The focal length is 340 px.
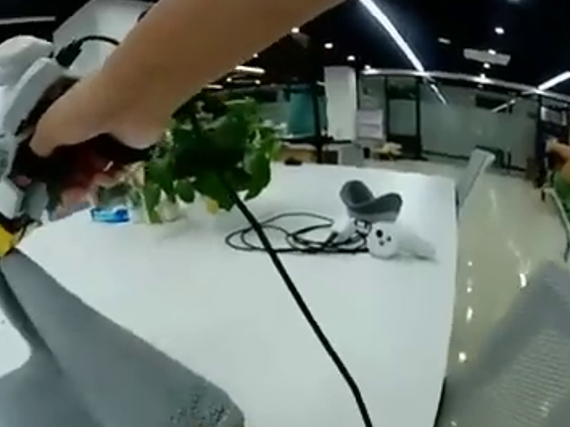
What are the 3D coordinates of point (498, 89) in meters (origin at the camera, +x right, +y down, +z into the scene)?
(4.242, -2.660, 5.510)

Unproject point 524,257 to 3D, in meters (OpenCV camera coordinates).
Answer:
(2.356, 0.284, 2.726)

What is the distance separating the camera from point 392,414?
0.269 metres

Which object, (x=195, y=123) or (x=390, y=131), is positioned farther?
(x=390, y=131)

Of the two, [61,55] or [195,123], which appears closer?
[61,55]

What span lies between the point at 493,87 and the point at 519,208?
9.306 feet

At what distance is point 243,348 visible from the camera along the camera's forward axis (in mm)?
372

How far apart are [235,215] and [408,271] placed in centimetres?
51.4

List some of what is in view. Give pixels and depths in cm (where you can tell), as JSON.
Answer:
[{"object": "grey towel", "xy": [84, 387]}, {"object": "potted plant", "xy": [213, 153], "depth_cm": 73.6}, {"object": "white controller", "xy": [390, 239], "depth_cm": 63.2}, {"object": "black cable", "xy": [309, 321]}]

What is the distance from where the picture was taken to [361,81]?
251.40 inches

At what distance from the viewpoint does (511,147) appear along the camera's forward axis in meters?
5.535

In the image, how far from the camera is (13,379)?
26.5cm

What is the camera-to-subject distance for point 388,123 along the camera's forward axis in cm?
641.1

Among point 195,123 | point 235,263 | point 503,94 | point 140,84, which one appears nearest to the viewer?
point 140,84

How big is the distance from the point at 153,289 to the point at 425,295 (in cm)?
43.7

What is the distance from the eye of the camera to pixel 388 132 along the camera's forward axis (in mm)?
6453

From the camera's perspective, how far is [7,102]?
0.605ft

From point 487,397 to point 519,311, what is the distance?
0.081 metres
